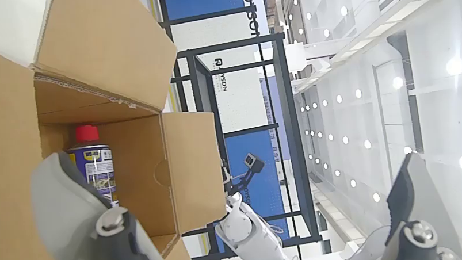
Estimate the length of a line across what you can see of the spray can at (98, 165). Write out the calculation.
Actual size: about 12.3 cm
Endpoints: (75, 130), (116, 193)
Size in the image = sqrt((116 - 75)^2 + (193 - 130)^2) = 75 px
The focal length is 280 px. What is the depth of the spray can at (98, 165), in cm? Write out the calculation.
Distance from the camera = focal length * actual size / size in the image = 280 * 12.3 / 75 = 45.9 cm
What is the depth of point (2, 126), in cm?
15.8
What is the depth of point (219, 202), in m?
0.576
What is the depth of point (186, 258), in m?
0.496
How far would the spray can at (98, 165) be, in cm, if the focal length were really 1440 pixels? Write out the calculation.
Distance from the camera = focal length * actual size / size in the image = 1440 * 12.3 / 75 = 236.2 cm
